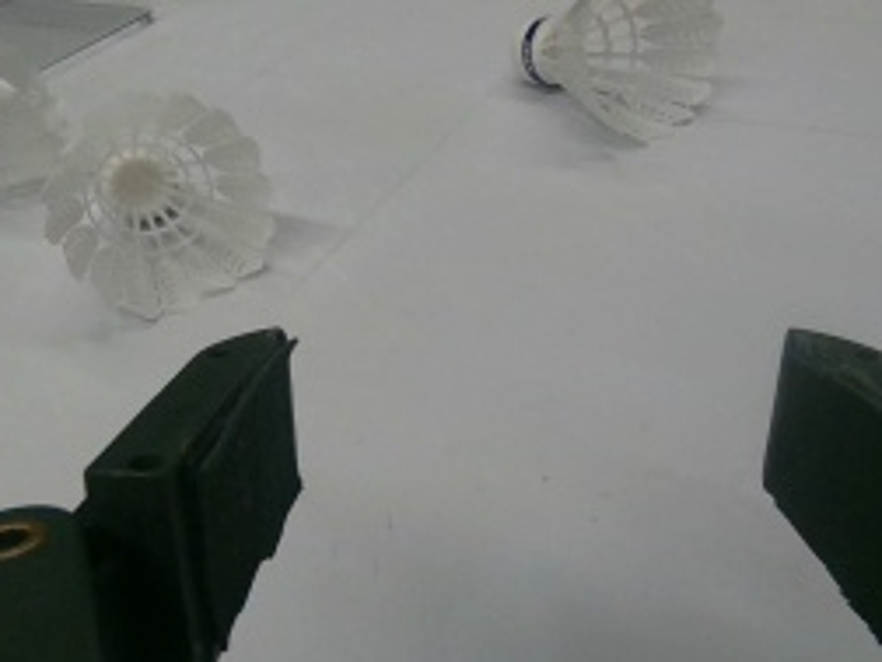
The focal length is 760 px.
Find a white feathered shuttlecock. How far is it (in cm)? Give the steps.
Pixel: (159, 225)
Edges: (65, 248), (256, 152)
Span in the image = sqrt((256 - 65)**2 + (248 - 152)**2) = 214 px
Real span ~ 6.0 cm
Depth = focal length * real span / span in the image = 760 * 6.0 / 214 = 21.3 cm
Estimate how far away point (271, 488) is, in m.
0.092
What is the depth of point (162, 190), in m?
0.222
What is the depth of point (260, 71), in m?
0.361
